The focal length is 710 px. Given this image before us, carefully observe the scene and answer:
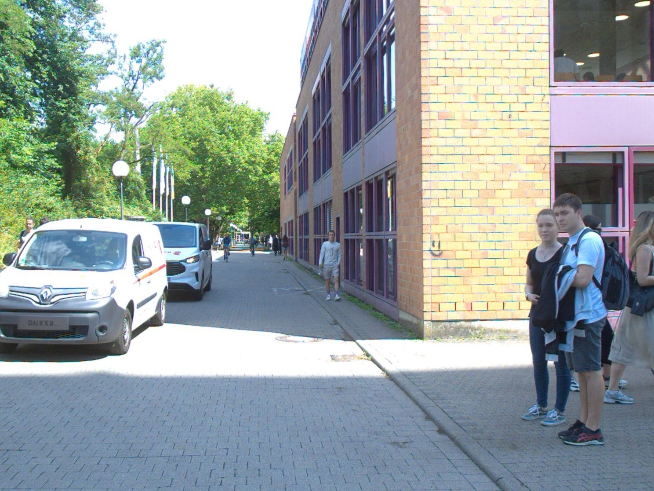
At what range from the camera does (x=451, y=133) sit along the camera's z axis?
10.8 meters

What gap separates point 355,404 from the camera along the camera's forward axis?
22.8ft

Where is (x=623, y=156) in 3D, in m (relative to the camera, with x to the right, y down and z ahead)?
(4.61, -1.31, 11.18)

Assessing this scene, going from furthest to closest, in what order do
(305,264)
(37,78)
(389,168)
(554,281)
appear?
1. (305,264)
2. (37,78)
3. (389,168)
4. (554,281)

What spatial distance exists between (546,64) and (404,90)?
2.29m

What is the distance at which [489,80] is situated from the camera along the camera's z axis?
35.6ft

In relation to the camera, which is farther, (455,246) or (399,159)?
(399,159)

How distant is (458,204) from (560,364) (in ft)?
18.1

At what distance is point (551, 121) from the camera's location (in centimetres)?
1096

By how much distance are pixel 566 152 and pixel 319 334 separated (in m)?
4.87

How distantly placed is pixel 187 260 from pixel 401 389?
10.7 metres

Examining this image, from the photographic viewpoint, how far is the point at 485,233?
10891 millimetres

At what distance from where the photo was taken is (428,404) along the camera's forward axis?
6.83 meters

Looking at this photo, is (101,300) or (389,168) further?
(389,168)

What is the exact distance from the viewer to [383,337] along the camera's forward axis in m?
11.5

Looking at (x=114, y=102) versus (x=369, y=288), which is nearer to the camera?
(x=369, y=288)

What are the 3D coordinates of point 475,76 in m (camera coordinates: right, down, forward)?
(2.26, -2.45, 10.88)

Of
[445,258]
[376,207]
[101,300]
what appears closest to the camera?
[101,300]

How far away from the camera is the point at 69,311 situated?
8804 mm

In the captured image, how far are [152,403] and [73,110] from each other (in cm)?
2970

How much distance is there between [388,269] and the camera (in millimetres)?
15119

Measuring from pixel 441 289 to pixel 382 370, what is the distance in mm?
2372

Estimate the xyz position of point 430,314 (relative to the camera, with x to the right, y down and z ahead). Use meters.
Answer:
(1.57, 1.00, 10.82)
